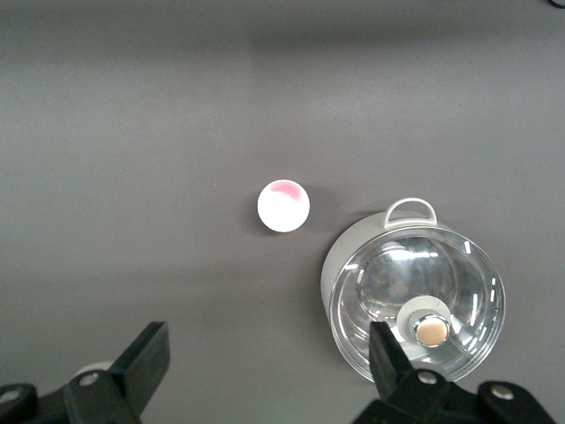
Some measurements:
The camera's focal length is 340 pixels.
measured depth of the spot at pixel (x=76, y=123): 56.5 cm
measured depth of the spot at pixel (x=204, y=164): 57.0 cm
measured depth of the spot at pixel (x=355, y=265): 47.9 cm
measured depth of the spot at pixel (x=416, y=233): 45.4 cm
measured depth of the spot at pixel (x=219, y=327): 61.2 cm
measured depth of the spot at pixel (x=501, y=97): 54.4 cm
